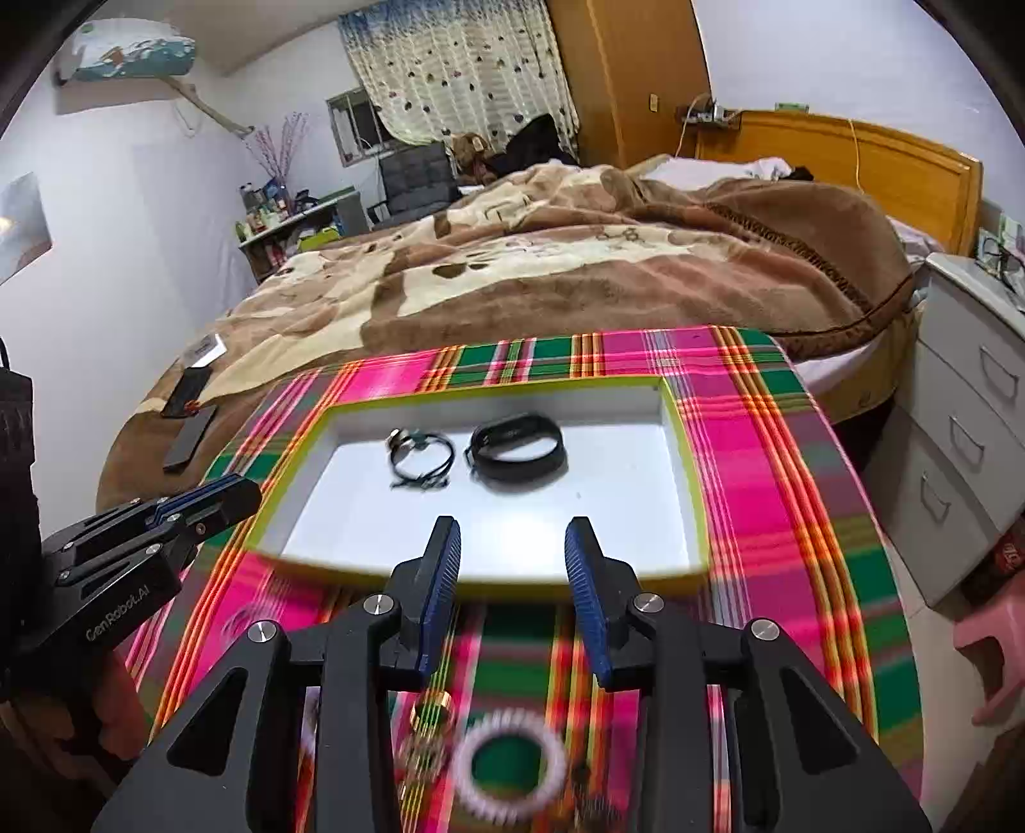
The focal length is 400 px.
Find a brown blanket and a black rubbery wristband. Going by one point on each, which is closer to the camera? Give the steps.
Brown blanket: pixel (557, 250), depth ≈ 76.2 cm
Black rubbery wristband: pixel (489, 441), depth ≈ 27.8 cm
Compare the depths: 27.8 < 76.2
Closer: black rubbery wristband
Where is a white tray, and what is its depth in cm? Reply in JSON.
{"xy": [336, 516], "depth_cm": 26.7}
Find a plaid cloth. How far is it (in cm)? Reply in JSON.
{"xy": [799, 556], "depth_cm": 17.1}
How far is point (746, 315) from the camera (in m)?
0.467
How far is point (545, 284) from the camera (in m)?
0.640
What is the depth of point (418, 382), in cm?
38.0
